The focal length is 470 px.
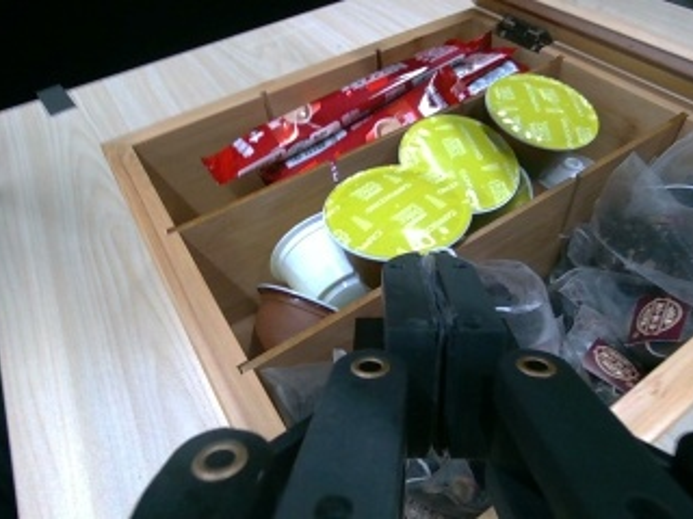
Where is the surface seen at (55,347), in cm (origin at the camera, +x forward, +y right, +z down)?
(24.5, -14.5, 4.4)

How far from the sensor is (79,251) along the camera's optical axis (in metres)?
0.290

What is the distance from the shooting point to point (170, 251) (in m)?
0.174

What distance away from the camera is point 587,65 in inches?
8.85

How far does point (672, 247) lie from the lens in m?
0.155

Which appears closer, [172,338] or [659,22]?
[172,338]

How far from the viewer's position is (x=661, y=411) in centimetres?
11.5

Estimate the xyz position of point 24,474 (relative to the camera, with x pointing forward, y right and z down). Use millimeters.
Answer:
(205, -132, 89)

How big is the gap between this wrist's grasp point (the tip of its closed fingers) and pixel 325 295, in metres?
0.082

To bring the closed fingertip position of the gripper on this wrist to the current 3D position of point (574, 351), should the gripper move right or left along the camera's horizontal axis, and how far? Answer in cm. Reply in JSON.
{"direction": "right", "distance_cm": 6.4}

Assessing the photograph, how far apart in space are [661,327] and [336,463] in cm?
14.0

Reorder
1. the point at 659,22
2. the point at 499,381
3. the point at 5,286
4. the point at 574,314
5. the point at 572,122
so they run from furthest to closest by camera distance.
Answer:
the point at 659,22
the point at 5,286
the point at 572,122
the point at 574,314
the point at 499,381

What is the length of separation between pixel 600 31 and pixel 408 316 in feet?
0.716

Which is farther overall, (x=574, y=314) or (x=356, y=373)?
(x=574, y=314)

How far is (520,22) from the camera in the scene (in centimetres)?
25.6

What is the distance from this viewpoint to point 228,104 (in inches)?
9.30

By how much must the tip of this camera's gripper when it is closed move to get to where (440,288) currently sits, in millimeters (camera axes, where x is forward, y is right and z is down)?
(-21, 1, -1)

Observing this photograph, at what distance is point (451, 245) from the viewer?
0.153 meters

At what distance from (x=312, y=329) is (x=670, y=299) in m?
0.120

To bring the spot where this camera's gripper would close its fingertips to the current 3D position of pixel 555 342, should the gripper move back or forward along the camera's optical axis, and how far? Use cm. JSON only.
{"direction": "forward", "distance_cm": 3.8}

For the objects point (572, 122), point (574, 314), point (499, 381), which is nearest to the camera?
point (499, 381)

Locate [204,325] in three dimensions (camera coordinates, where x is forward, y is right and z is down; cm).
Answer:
(15.1, -4.4, 2.1)

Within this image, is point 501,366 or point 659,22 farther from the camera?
point 659,22

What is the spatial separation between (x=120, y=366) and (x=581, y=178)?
22.3cm

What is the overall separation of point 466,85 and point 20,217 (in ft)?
0.945

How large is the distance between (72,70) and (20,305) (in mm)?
659

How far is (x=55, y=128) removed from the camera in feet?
1.263
